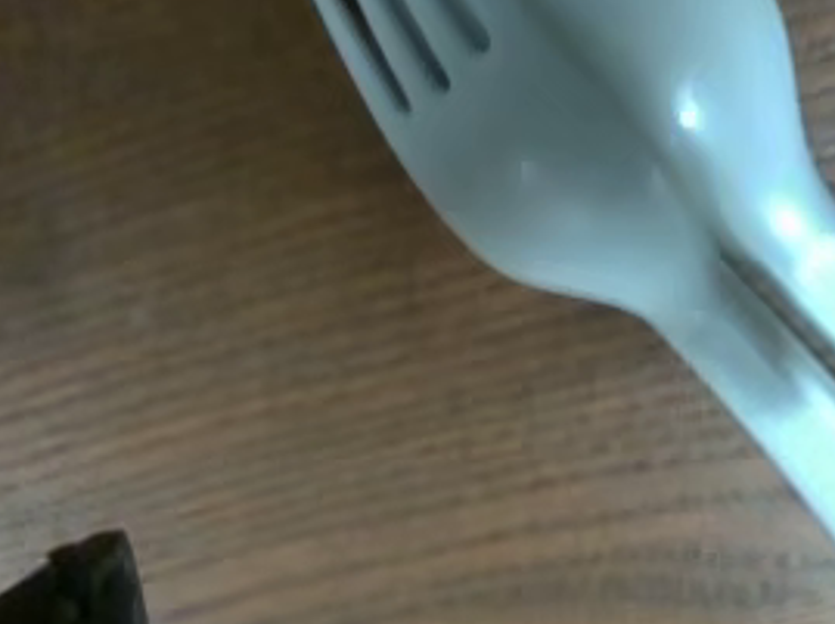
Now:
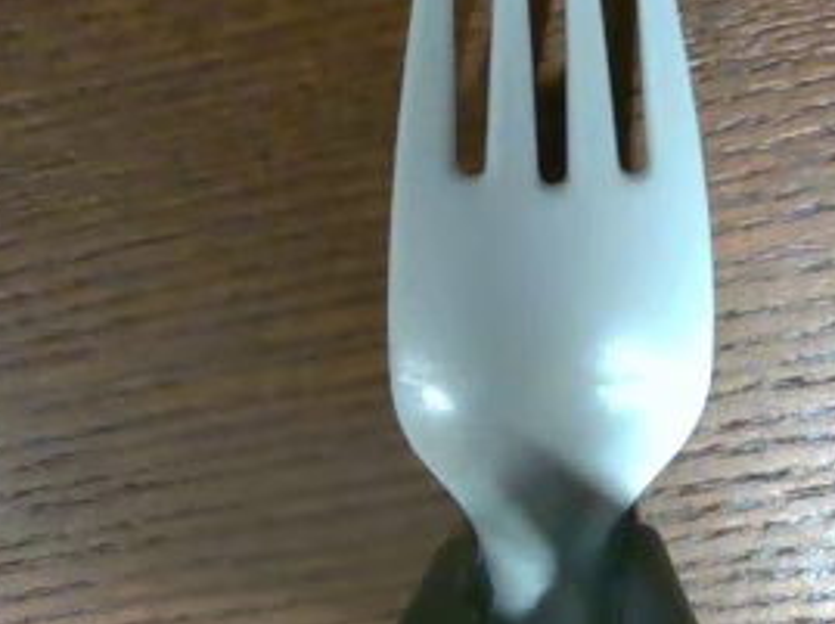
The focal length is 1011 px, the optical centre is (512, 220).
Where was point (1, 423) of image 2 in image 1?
[145, 253]
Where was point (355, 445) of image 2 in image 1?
[417, 251]
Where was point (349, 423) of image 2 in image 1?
[411, 233]
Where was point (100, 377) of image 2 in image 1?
[217, 210]
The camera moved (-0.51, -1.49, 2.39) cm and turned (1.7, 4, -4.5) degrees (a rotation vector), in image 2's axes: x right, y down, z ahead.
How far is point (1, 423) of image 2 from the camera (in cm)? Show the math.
In image 1: (145, 253)
Lens distortion: small
With the camera's turn undone = (145, 253) rotated by (-1.7, -4, 4.5) degrees = (60, 252)
Parallax in y = 252 − 423 = -171 px
Pixels from centre = 252 − 220 = 32 px
Depth = (focal length × move down − pixels from centre × move ahead) / parallax = (1011 × (-1.49) − 32 × 2.39) / (-171) = (-1506.39 − 76.48) / (-171) = -1582.87 / (-171) = 9.3 cm
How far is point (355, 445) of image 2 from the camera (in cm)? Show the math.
In image 1: (417, 251)
Lens distortion: small
With the camera's turn undone = (417, 251) rotated by (-1.7, -4, 4.5) degrees = (342, 271)
Parallax in y = 271 − 445 = -174 px
Pixels from centre = 271 − 220 = 51 px
Depth = (focal length × move down − pixels from centre × move ahead) / parallax = (1011 × (-1.49) − 51 × 2.39) / (-174) = (-1506.39 − 121.89) / (-174) = -1628.28 / (-174) = 9.4 cm
